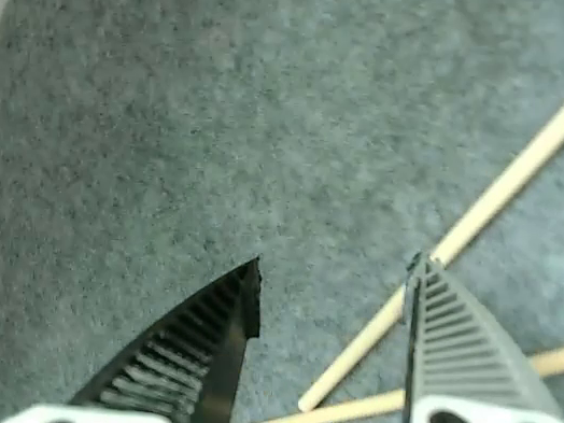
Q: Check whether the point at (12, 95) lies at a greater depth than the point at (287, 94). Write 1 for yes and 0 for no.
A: 1
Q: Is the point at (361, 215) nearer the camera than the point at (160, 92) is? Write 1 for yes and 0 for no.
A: 1
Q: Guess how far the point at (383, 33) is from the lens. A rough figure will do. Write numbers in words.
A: six inches
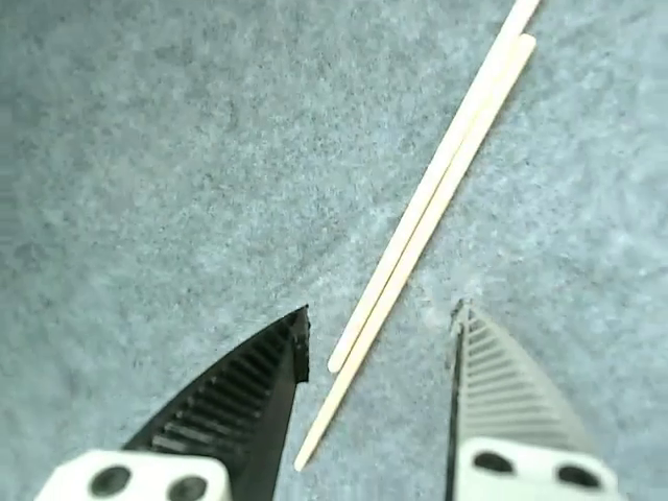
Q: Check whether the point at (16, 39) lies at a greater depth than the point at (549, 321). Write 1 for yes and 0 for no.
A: 0
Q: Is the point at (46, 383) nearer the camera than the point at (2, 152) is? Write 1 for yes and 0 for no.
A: 0
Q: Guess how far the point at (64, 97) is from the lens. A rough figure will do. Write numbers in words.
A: six inches
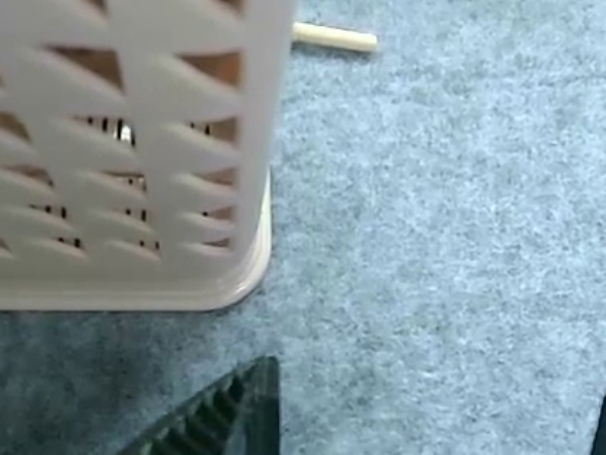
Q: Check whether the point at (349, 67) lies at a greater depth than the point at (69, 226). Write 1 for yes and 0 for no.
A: 1
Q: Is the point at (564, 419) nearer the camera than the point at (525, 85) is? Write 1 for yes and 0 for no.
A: 1
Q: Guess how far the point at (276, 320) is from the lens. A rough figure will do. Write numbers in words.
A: seven inches
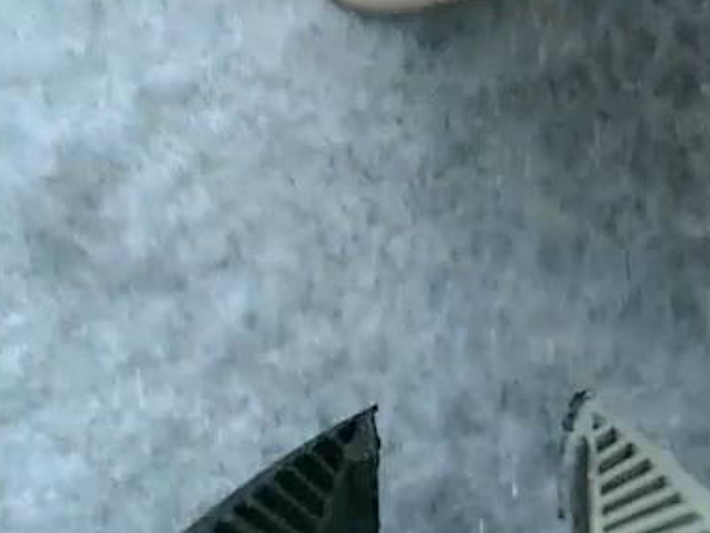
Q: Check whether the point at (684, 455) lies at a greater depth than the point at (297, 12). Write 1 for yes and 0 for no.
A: 0
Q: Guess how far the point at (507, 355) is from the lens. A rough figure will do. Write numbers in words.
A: five inches
